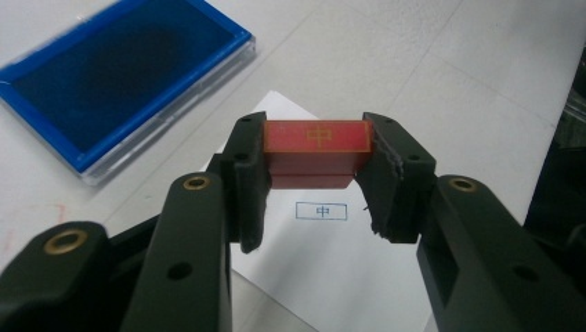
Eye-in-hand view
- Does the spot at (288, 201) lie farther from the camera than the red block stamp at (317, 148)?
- Yes
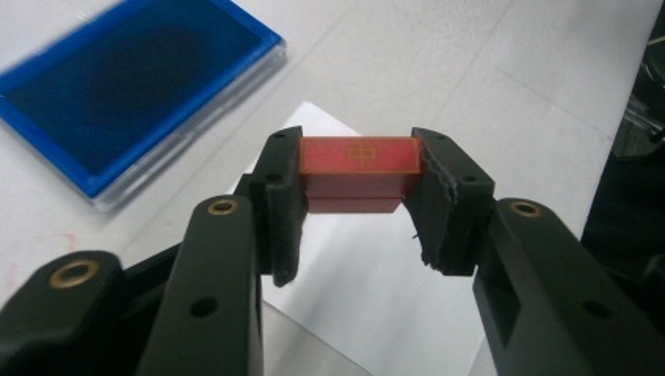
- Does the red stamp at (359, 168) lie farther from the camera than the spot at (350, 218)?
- No
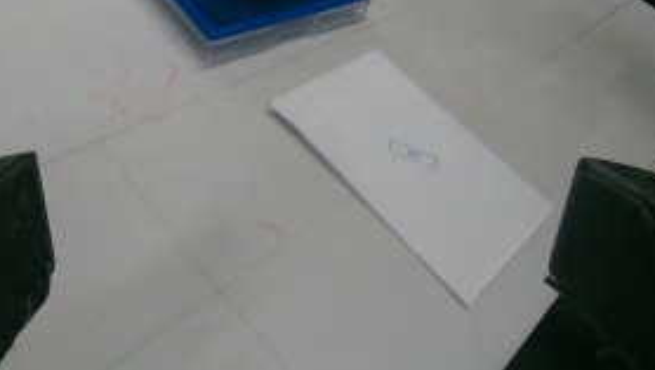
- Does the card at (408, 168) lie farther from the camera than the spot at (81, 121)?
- Yes
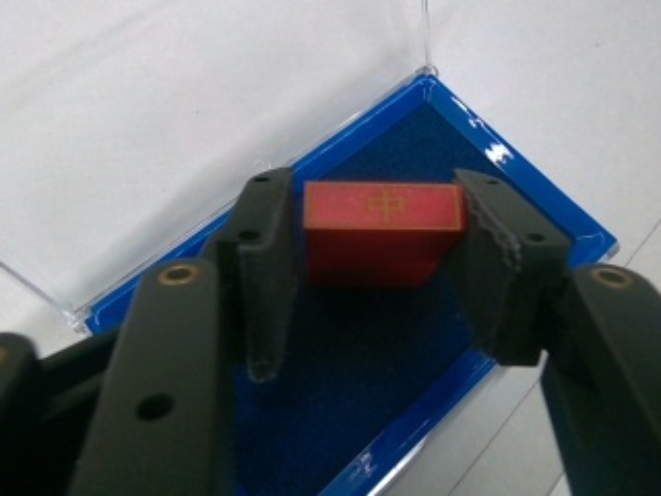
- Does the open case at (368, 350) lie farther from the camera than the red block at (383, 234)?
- Yes
